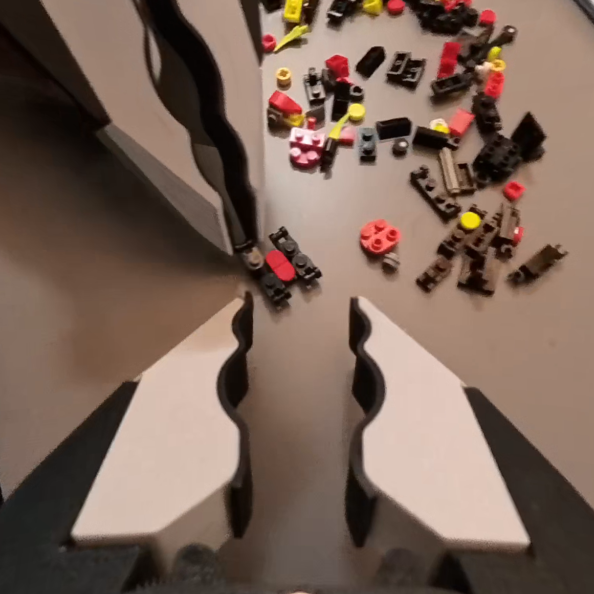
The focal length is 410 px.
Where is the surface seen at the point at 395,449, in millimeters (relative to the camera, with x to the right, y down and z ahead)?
(19, 29, 75)

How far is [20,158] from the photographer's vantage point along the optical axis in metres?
0.207

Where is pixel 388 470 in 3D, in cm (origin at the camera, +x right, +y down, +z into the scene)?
(1.6, 3.1, 7.0)

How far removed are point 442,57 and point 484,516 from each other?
231 mm

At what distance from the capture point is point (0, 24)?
4.60 inches

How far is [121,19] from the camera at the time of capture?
133 millimetres

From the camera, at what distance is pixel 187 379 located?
0.093 metres

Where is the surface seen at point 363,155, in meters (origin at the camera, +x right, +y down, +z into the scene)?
(0.032, -0.066, 0.204)

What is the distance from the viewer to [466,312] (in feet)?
0.584

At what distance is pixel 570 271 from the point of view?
18.5 centimetres

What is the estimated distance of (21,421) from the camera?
0.532 feet

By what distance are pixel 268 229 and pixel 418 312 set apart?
0.077 meters

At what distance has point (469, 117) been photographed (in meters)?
0.206

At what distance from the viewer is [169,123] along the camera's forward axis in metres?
0.145
